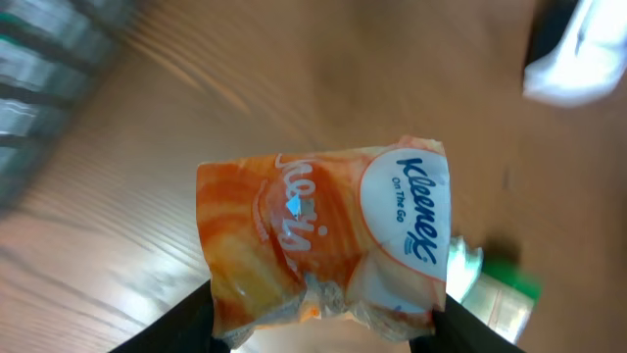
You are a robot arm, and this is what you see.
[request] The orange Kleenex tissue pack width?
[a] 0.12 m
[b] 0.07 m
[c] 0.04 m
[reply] c
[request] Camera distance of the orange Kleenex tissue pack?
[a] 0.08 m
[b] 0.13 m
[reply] a
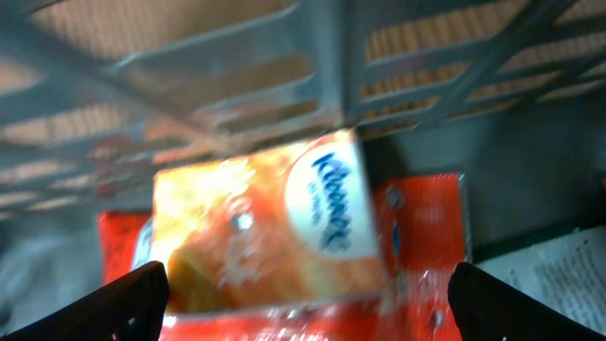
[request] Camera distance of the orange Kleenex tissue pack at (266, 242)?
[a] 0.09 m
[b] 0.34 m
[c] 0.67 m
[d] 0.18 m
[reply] a
